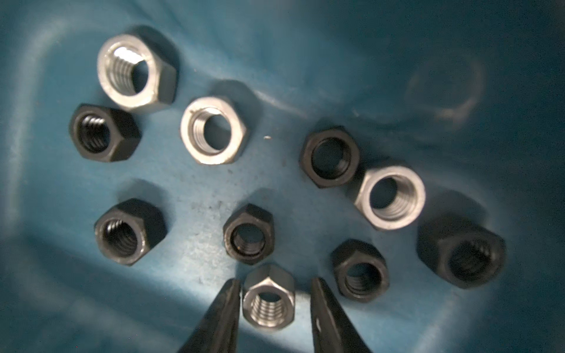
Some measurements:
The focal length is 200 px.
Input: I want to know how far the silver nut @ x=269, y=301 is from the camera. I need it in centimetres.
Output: The camera is 9.8 centimetres from the silver nut @ x=269, y=301.
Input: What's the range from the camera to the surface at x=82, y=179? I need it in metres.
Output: 0.095 metres or so.
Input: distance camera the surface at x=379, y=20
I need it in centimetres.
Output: The camera is 7.4 centimetres from the surface at x=379, y=20.
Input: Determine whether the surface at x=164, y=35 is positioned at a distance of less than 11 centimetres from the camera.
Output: Yes
